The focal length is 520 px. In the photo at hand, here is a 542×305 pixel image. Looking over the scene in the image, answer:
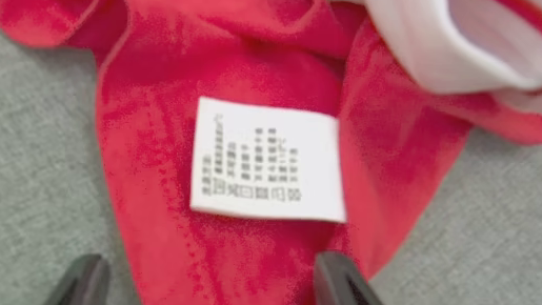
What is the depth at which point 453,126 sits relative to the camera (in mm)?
143

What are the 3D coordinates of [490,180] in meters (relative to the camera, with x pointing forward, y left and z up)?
(0.155, -0.061, -0.008)

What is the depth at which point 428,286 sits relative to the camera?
13.1 centimetres

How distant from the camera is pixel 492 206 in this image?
0.497 feet

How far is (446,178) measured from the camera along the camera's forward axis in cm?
14.5

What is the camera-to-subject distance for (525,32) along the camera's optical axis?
120 mm

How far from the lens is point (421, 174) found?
0.134 meters

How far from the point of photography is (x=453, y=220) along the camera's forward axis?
14.2 centimetres

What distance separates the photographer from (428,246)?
0.135 meters

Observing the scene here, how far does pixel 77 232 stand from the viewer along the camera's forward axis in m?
0.101

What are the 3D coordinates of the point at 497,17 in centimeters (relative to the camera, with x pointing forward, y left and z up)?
(12.3, -4.9, 2.9)

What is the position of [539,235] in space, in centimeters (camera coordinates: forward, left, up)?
(15.5, -7.5, -2.4)
